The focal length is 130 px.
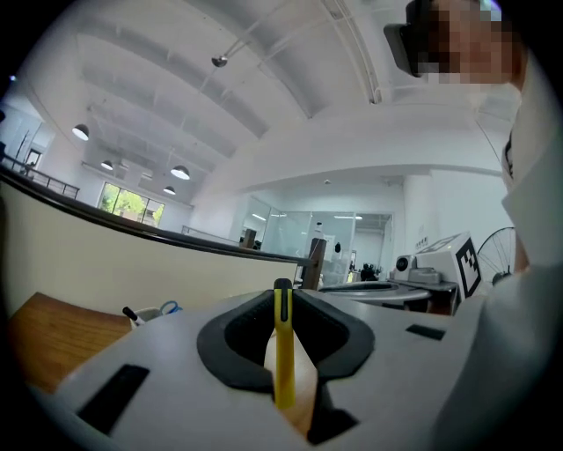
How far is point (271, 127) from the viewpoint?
281.7 cm

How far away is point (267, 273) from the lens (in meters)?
0.721

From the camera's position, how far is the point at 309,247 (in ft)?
11.934

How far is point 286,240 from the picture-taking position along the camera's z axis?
412.7cm

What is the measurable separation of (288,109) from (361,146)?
5.796ft

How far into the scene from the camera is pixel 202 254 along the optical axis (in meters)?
0.451

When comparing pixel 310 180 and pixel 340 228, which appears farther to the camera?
pixel 340 228

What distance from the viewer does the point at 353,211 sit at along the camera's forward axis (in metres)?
3.098

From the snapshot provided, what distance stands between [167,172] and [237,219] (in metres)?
4.253

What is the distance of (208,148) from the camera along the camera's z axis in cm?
347.7

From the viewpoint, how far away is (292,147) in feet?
7.148

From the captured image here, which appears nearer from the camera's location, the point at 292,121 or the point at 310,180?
the point at 310,180

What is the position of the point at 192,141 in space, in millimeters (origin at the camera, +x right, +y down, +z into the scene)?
(-2692, -2499, 3151)

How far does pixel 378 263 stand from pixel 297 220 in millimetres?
3310

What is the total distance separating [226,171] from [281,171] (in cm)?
233.3

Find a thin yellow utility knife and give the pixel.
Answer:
(282, 351)

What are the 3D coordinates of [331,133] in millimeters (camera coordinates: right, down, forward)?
(760, -1406, 1743)

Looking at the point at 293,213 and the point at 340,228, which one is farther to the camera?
the point at 293,213
